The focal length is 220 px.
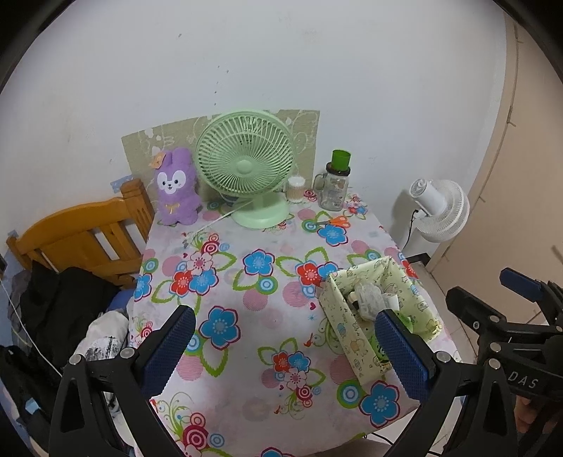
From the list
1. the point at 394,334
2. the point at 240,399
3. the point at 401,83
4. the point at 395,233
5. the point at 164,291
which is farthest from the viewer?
the point at 395,233

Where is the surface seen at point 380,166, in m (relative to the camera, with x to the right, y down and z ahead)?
(0.381, -0.312, 0.755)

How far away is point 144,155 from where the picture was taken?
507 mm

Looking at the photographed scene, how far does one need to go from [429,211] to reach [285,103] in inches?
26.92

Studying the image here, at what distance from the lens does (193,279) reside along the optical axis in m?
0.48

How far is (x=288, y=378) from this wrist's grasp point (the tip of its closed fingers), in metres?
0.29

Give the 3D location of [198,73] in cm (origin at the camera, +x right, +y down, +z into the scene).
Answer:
(-22.0, -44.4, 39.5)

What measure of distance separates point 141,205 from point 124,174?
4.74 inches

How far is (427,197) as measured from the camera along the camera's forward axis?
27.02 inches

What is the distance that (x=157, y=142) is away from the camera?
49.6 cm

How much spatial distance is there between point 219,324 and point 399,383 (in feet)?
1.25

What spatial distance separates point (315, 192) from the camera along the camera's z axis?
2.422ft

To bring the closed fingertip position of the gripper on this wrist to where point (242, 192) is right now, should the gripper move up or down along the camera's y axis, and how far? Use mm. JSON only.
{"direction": "up", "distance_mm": 157}

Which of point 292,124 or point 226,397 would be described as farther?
point 292,124

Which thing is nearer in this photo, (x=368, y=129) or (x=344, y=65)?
(x=344, y=65)

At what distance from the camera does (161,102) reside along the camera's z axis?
1.368 feet

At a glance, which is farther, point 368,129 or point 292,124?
point 368,129

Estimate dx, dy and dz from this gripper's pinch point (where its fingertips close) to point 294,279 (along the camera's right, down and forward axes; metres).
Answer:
(0.024, 0.042, 0.358)

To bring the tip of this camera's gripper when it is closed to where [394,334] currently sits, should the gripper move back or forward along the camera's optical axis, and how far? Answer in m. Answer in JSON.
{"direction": "back", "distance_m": 0.043}

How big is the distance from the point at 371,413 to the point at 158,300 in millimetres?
505

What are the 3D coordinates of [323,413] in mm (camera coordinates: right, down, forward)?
(69, 291, 287)

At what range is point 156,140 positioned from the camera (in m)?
0.49

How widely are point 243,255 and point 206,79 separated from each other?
484 mm

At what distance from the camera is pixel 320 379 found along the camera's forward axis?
334 mm

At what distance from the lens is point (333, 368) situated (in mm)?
348

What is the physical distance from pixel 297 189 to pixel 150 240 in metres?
0.48

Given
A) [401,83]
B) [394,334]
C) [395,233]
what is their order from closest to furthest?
[394,334] < [401,83] < [395,233]
